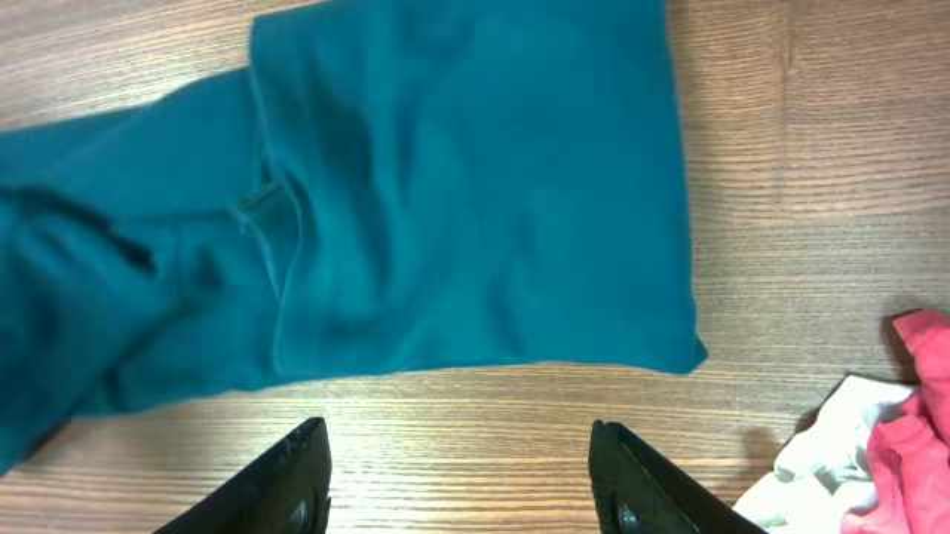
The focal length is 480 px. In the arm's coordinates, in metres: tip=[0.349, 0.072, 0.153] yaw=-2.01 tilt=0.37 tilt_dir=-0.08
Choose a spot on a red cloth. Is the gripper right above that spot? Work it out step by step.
Red cloth: pixel (909, 454)
Where the gripper would land: (512, 308)
Gap right in the image: about 0.181 m
Gap up in the image: about -0.058 m
Image right, in the arm's axes = (cos(yaw), sin(yaw)) = (cos(-2.01), sin(-2.01)) = (-0.425, -0.905)
Image up, in the arm's axes = (-sin(yaw), cos(yaw)) = (0.905, -0.425)
Move = gap right * image right + gap up * image up = 0.181 * (-0.425, -0.905) + (-0.058) * (0.905, -0.425) = (-0.129, -0.139) m
New position = tip + move = (0.349, 0.072) + (-0.129, -0.139) = (0.220, -0.067) m
Length of the move = sqrt((-0.129)^2 + (-0.139)^2) = 0.190 m
Lined up (within 0.02 m)? 0.190 >= 0.02, so no
